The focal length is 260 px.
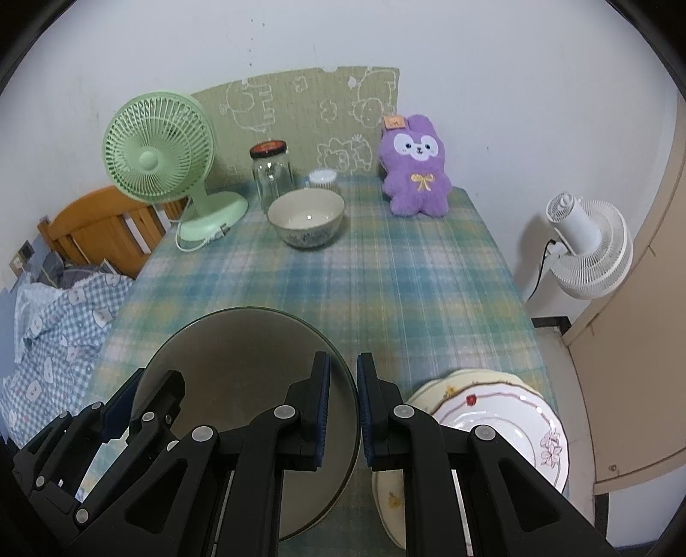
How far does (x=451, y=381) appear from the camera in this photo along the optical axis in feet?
0.77

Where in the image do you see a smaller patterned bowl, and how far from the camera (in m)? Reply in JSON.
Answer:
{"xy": [307, 219], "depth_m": 0.438}

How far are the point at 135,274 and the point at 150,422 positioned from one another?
1.03m

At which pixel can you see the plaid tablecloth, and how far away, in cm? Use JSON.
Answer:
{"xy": [386, 291], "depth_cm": 36.7}

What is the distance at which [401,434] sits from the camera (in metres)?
0.07

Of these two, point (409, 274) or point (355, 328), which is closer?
point (355, 328)

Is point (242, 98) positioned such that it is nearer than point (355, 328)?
No

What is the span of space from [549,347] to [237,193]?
4.847 feet

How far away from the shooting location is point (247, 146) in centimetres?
51.7

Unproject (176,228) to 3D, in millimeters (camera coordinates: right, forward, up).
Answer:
(-385, 516, 152)

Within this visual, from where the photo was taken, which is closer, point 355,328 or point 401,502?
point 401,502

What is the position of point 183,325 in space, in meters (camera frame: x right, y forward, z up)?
(-0.236, 0.344, -0.048)

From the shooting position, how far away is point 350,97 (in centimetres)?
43.3

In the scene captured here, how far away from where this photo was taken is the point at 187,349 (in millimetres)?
138

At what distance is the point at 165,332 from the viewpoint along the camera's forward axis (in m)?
0.34

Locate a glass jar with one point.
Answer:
(271, 174)

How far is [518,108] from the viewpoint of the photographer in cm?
38.7

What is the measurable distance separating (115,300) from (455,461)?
102.2 centimetres

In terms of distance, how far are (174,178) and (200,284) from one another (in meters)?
0.18

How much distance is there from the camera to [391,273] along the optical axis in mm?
388
